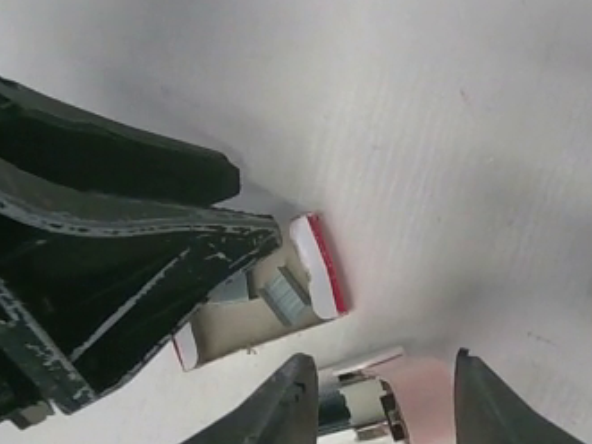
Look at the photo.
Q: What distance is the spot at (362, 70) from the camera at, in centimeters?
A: Roughly 24.9 centimeters
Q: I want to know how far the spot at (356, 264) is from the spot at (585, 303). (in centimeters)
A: Roughly 8.1 centimeters
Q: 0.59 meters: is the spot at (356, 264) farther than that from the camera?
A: Nope
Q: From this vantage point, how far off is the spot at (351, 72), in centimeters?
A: Roughly 25.1 centimeters
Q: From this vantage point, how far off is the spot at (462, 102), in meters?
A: Roughly 0.232 meters
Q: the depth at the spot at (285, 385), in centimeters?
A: Roughly 12.1 centimeters
